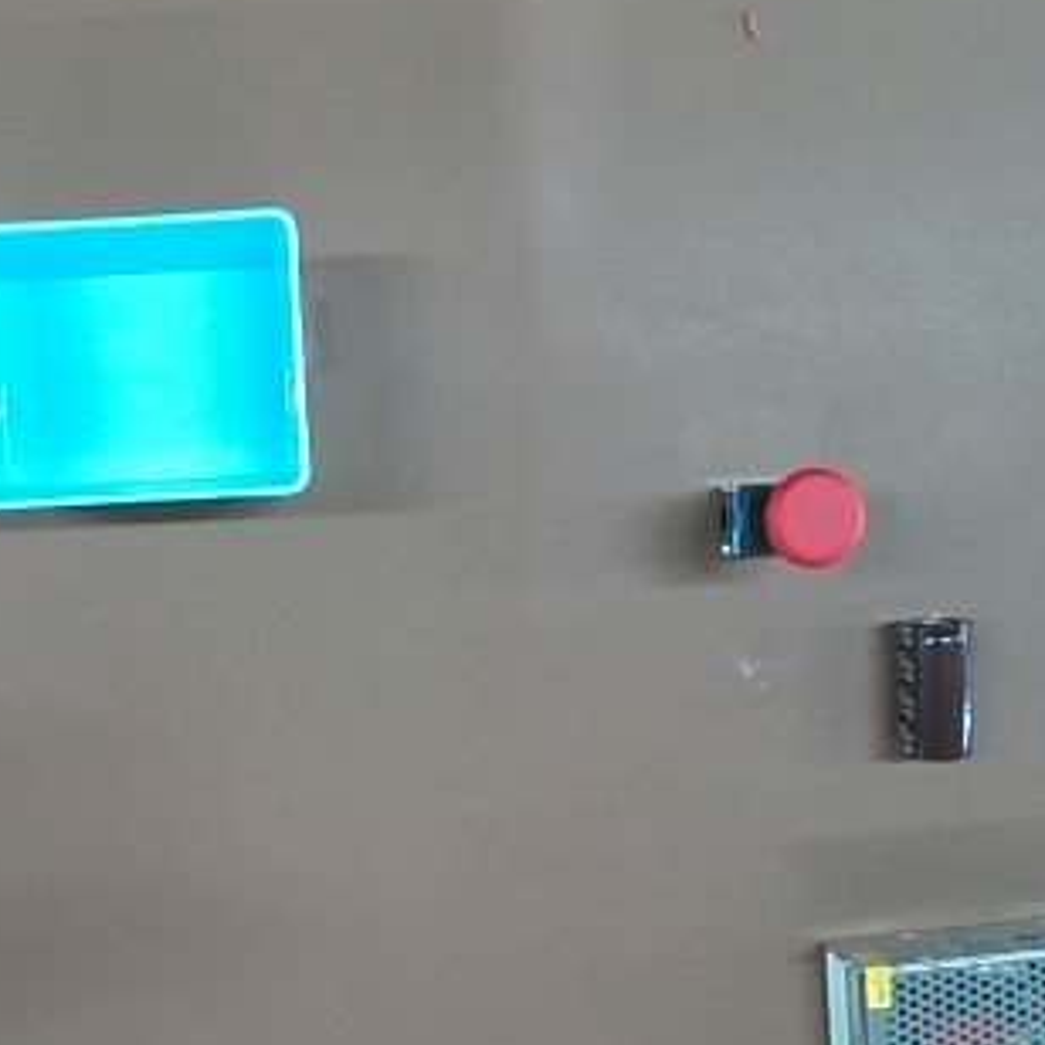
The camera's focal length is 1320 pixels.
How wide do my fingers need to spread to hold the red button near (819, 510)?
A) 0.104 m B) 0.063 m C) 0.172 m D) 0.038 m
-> D) 0.038 m
